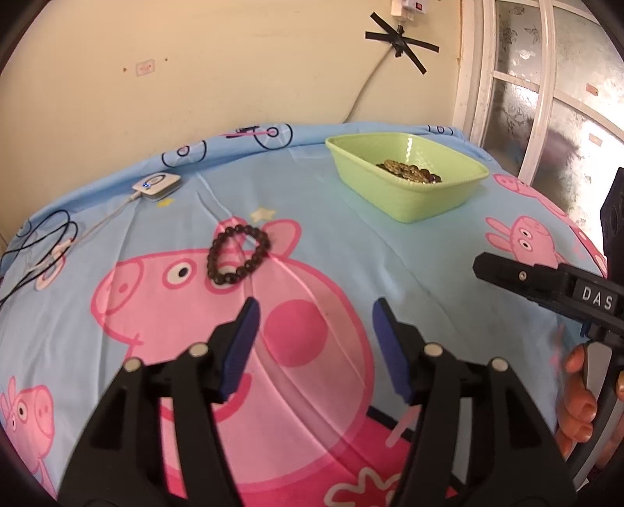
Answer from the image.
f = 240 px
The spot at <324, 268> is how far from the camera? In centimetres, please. 19.0 cm.
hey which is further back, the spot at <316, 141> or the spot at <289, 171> The spot at <316, 141>.
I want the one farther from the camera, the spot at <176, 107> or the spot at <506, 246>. The spot at <176, 107>.
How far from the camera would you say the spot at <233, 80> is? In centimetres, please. 32.0 cm.
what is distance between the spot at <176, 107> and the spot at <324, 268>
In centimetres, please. 36.8 cm.
